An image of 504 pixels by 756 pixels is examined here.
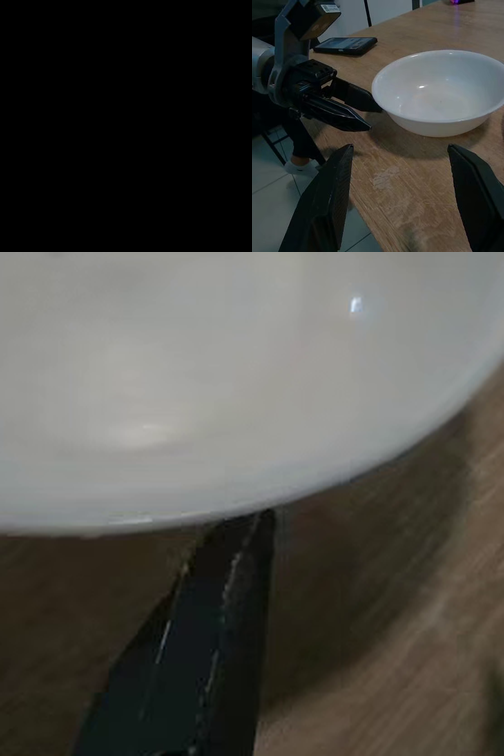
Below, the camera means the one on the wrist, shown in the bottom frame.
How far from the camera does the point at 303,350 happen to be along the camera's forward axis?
0.14 metres

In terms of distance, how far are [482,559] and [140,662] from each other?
0.281 feet

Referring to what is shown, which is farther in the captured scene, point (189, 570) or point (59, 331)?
point (59, 331)

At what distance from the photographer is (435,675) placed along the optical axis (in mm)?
130

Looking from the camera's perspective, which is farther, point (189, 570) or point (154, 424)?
point (154, 424)

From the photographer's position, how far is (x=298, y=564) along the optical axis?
0.448ft

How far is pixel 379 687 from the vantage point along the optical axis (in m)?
0.13

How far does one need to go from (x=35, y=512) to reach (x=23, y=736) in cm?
5.4

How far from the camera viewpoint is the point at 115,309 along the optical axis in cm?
14.4

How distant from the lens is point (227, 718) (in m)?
0.08

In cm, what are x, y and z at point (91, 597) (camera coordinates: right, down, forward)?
(-2.7, 1.6, 13.2)

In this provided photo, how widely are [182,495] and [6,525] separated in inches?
0.73

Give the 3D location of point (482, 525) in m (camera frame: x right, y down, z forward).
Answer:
(0.046, 0.004, 0.145)

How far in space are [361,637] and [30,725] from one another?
55 millimetres

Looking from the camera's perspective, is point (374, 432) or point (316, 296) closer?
point (374, 432)

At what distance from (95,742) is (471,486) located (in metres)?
0.10

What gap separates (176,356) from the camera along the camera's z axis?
0.14 meters

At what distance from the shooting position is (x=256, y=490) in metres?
0.09

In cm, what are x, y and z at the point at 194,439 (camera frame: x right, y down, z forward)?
(-1.0, -1.1, 12.8)

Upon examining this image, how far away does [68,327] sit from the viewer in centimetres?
14.3

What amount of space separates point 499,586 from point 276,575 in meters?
0.04
